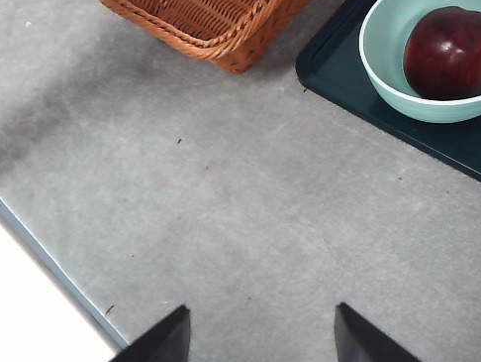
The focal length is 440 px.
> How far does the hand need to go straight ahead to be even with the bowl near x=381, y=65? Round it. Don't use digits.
Twenty-six centimetres.
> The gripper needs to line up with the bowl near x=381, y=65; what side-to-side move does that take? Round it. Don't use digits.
Right by nine centimetres.
